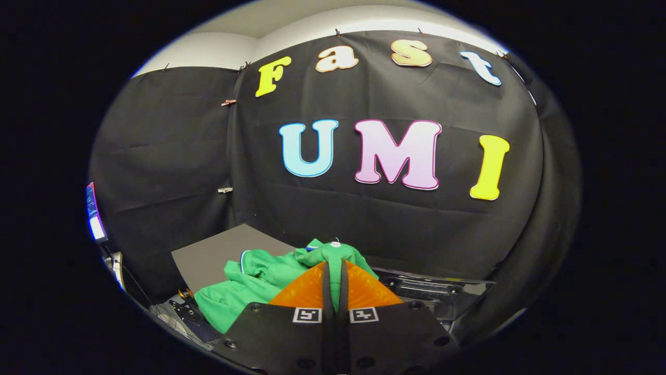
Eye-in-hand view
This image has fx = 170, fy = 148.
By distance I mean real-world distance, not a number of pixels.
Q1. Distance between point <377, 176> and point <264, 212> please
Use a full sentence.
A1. Point <377, 176> and point <264, 212> sit about 782 millimeters from each other.

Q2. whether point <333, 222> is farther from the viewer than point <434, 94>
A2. Yes.

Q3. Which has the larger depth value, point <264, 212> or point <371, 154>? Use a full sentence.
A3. Comparing point <264, 212> with point <371, 154>, the object at greater depth is point <264, 212>.

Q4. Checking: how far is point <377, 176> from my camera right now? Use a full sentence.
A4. Point <377, 176> sits 719 millimeters from the camera.

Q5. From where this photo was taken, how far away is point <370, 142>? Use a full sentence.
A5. Point <370, 142> lies at roughly 694 millimeters from the camera.

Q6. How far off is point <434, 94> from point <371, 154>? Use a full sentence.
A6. Going straight from point <371, 154> to point <434, 94> covers 451 millimeters.

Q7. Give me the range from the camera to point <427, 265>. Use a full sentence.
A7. Point <427, 265> sits 705 millimeters from the camera.

